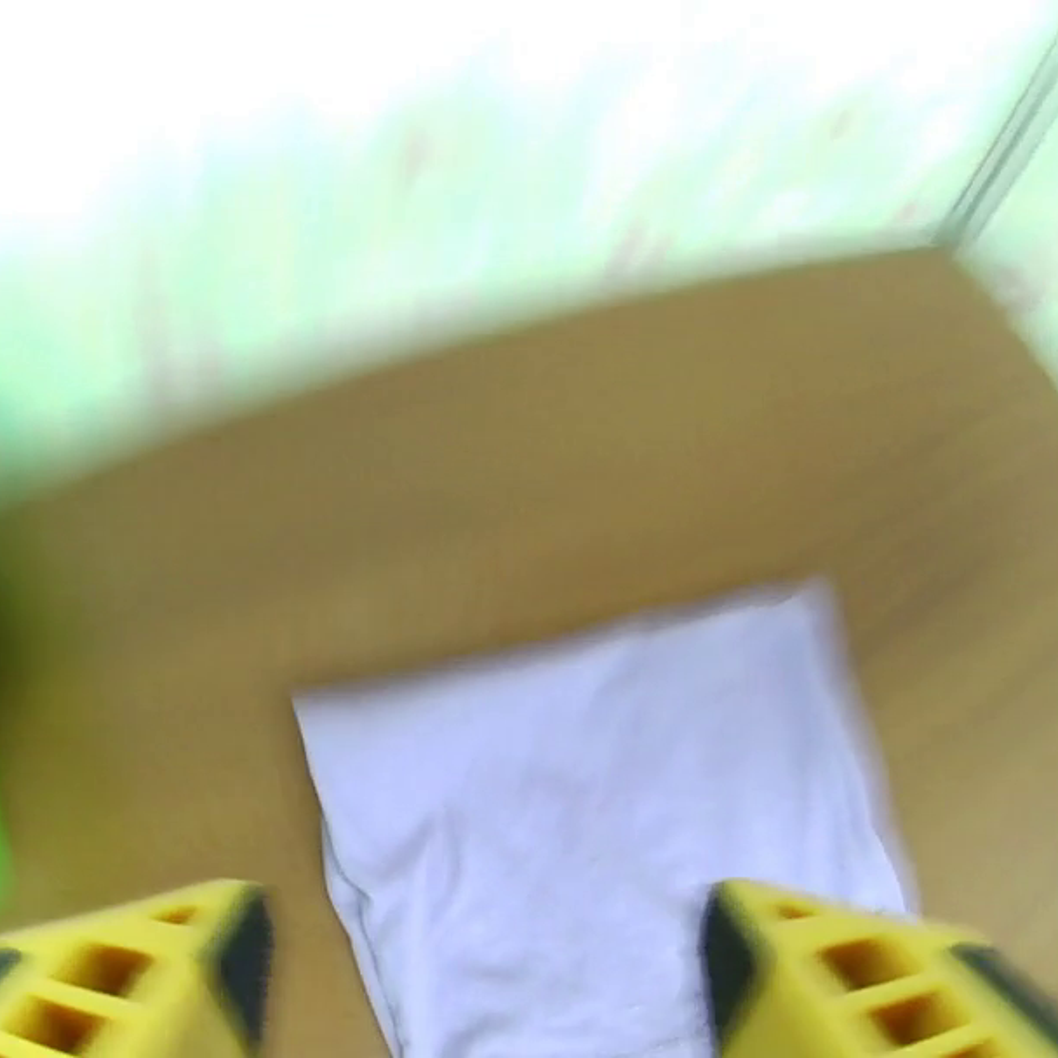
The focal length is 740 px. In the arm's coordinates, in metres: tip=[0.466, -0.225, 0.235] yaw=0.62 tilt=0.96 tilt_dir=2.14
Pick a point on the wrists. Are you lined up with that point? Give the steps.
Wrists: pixel (595, 818)
Spot straight below the gripper: (455, 904)
Gap right in the picture ≈ 0.061 m
Gap up in the picture ≈ 0.037 m
Picture right, in the arm's axes = (cos(yaw), sin(yaw)) = (cos(0.62), sin(0.62)) = (0.814, 0.581)
Picture up, in the arm's axes = (-sin(yaw), cos(yaw)) = (-0.581, 0.814)
Move = gap right * picture right + gap up * picture up = 0.061 * (0.814, 0.581) + 0.037 * (-0.581, 0.814) = (0.028, 0.066) m
Target = tip + move = (0.466, -0.225) + (0.028, 0.066) = (0.494, -0.159) m
Length of the move = sqrt(0.028^2 + 0.066^2) = 0.072 m
Lined up (within 0.02 m)? 0.072 >= 0.02, so no
